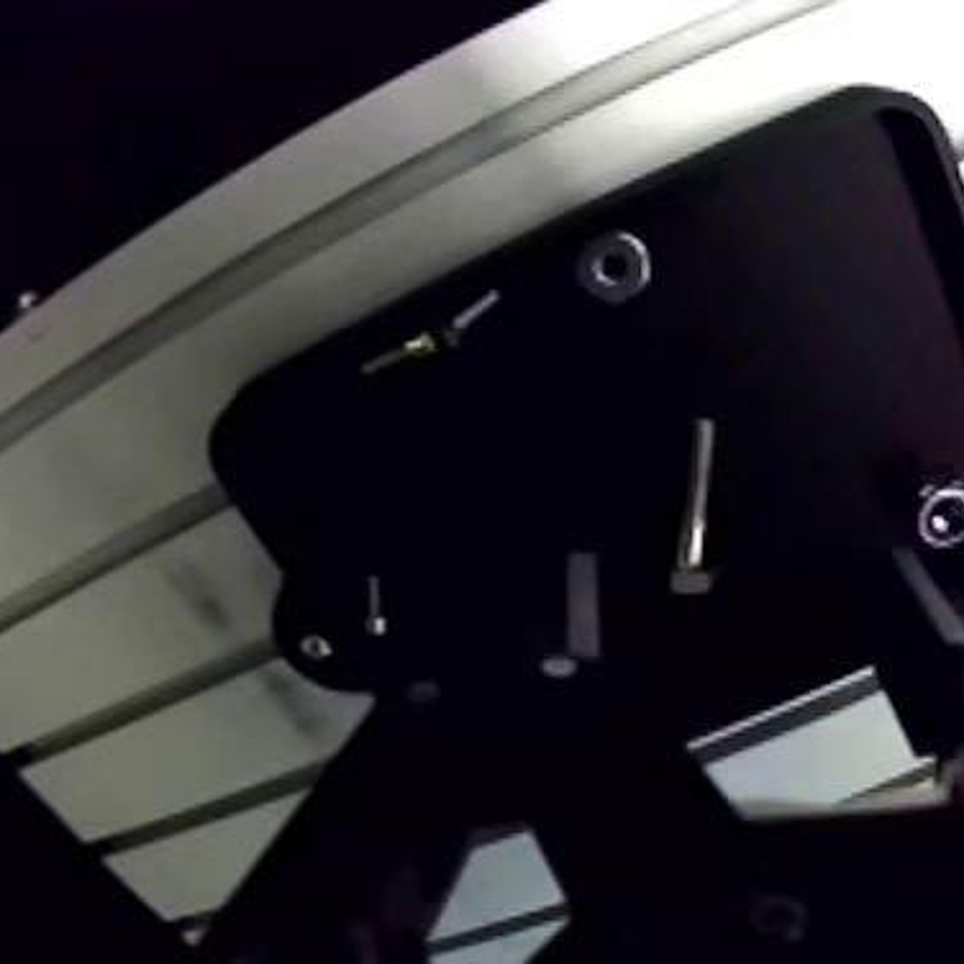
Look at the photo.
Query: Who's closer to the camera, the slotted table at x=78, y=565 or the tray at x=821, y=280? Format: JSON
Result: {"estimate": "tray"}
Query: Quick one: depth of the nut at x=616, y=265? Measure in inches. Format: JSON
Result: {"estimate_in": 9.3}
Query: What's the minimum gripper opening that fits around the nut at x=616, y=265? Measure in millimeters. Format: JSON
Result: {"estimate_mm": 18}
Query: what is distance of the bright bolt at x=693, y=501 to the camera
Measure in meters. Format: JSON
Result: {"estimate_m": 0.254}
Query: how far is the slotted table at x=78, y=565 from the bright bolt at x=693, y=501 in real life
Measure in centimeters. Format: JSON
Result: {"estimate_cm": 19.2}
